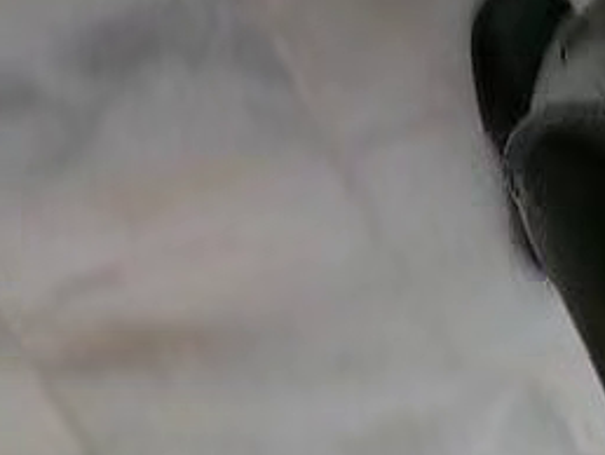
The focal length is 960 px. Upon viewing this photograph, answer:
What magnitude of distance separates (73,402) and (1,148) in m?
0.202

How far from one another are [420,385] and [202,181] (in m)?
0.211

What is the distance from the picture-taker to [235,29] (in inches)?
24.72

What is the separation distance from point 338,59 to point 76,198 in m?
0.211

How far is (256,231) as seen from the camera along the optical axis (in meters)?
0.675

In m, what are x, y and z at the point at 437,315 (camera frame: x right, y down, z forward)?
(0.091, 0.059, 0.691)

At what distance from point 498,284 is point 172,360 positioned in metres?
0.237

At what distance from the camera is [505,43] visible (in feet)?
1.998

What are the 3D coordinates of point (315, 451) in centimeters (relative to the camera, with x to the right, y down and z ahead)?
(0.7, 16.1, 72.8)

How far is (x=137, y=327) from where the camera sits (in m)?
0.705

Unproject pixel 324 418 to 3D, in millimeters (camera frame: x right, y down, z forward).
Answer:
(14, 135, 718)

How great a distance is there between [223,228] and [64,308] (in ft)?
0.450

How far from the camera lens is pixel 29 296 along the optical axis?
70.3 centimetres

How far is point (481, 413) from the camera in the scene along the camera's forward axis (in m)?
0.717

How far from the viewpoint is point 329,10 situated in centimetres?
62.2

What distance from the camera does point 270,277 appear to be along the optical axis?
0.686 metres

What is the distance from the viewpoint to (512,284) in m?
0.683

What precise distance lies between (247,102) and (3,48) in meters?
0.175
